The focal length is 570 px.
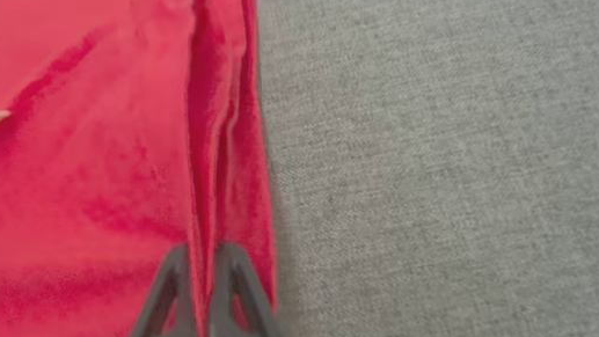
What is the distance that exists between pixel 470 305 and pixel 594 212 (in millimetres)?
35

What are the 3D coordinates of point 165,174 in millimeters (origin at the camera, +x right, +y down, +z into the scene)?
(-36, 1, 148)

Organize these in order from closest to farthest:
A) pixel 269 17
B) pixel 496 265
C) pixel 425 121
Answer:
pixel 496 265 < pixel 425 121 < pixel 269 17

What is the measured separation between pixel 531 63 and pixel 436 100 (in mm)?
26

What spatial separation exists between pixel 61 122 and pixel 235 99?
0.06 metres

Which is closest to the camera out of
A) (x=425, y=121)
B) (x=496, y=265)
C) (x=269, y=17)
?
(x=496, y=265)

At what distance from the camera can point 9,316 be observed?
13.6 cm

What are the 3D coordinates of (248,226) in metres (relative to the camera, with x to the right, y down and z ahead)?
(-0.013, 0.014, 0.140)

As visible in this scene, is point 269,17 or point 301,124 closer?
point 301,124

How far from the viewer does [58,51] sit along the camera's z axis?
0.598 ft

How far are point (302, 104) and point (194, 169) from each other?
37 mm

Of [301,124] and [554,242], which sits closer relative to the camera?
[554,242]

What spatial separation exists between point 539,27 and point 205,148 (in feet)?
0.31

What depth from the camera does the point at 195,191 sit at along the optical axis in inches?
5.50

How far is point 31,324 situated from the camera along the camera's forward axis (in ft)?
0.44

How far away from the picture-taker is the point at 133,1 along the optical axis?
0.622ft

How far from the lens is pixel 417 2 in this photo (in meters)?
0.18

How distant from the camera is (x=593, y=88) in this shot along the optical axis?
5.95 inches

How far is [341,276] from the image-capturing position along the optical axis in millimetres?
133

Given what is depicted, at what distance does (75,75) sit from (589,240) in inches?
5.87

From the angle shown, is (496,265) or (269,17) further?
(269,17)

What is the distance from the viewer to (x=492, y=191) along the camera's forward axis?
0.14 m

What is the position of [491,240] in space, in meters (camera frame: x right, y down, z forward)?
(0.043, 0.017, 0.133)
